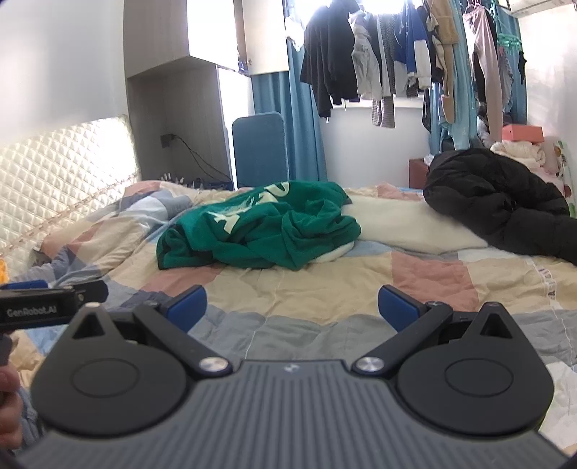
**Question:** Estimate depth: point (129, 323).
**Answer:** Seen from the camera, point (129, 323) lies at a depth of 0.07 m.

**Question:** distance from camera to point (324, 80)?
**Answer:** Relative to the camera, point (324, 80) sits at a depth of 1.57 m.

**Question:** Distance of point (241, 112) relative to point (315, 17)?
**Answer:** The real-world distance between point (315, 17) and point (241, 112) is approximately 1.12 m.

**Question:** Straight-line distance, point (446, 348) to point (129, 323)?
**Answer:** The segment joining point (446, 348) and point (129, 323) has a length of 0.10 m.

